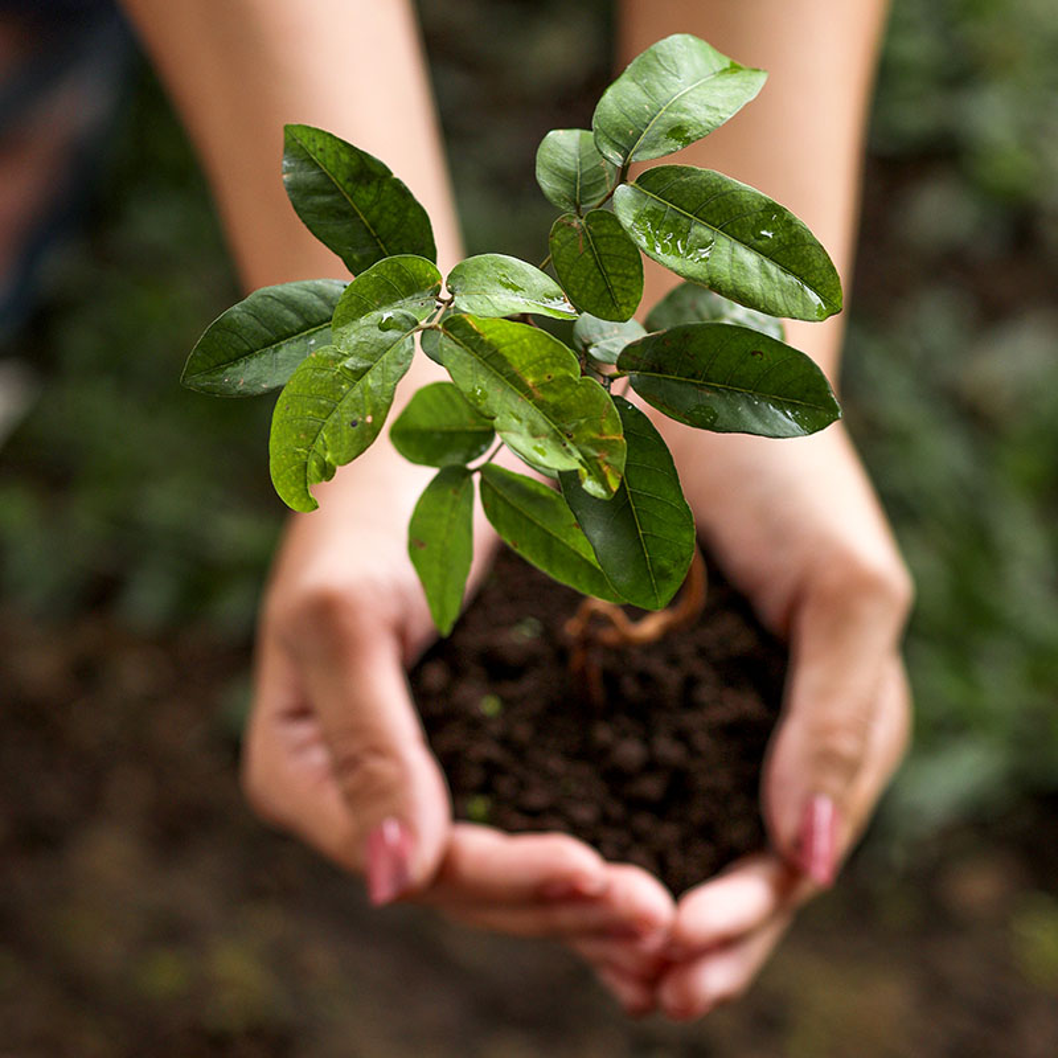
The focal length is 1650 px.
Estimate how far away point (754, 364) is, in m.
0.270
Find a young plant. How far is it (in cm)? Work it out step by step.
Position in the image: (527, 363)
Edges: (188, 384), (828, 262)
Size in pixels = √((828 - 188)² + (384 - 262)²) = 652 px
Physical size ≈ 10.5 cm
Depth = focal length × physical size / size in pixels = 1650 × 10.5 / 652 = 26.6 cm
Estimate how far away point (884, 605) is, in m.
0.380
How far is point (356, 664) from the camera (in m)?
0.368
